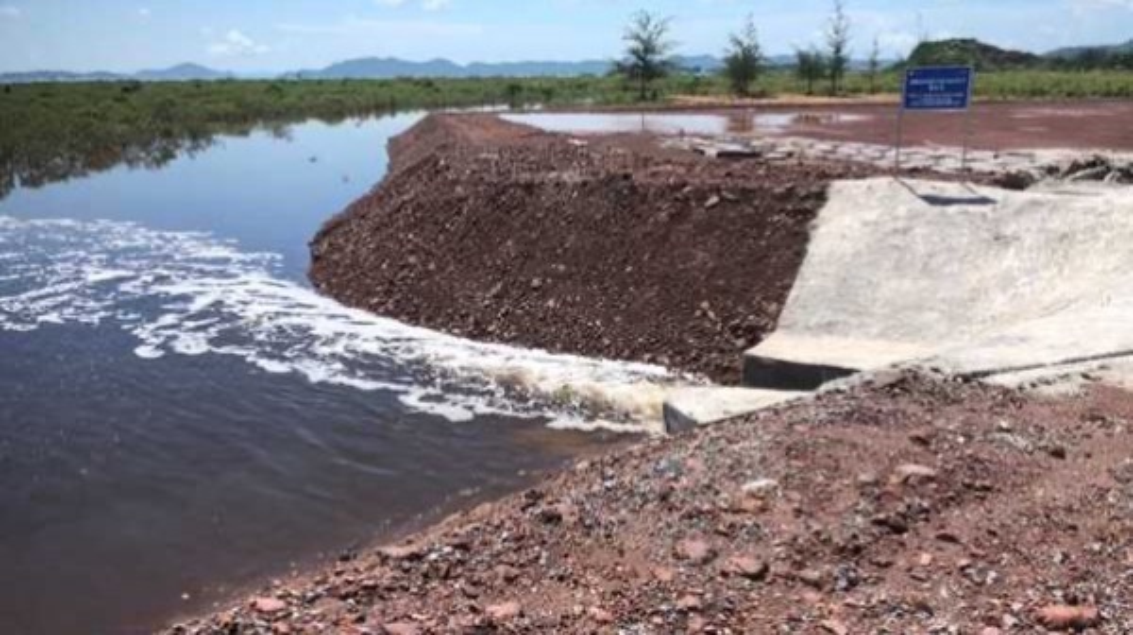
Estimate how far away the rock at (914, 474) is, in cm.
726.0
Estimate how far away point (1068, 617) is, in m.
5.63
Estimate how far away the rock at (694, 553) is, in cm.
661.3
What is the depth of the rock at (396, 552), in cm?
728.1
